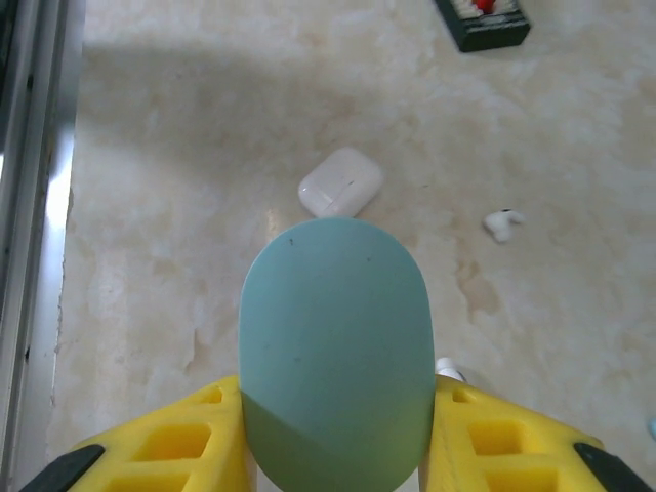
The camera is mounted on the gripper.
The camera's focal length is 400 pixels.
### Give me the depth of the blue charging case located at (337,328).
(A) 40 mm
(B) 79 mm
B

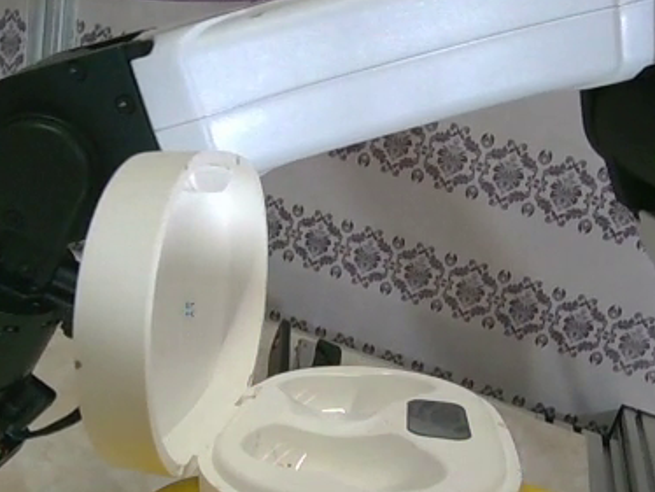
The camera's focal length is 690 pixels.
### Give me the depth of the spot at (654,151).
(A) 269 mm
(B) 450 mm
A

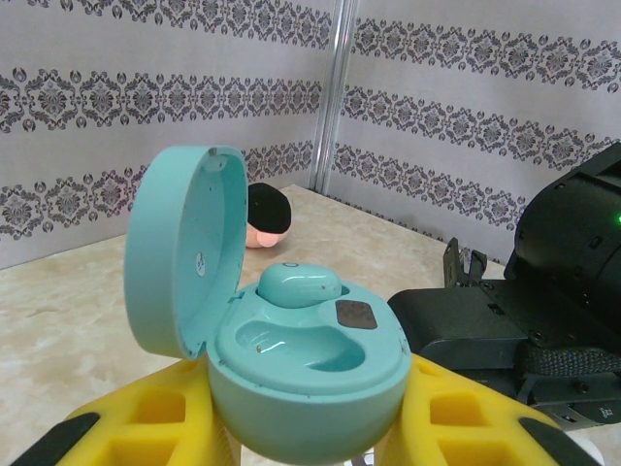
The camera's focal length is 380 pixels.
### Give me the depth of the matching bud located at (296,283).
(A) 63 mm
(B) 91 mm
B

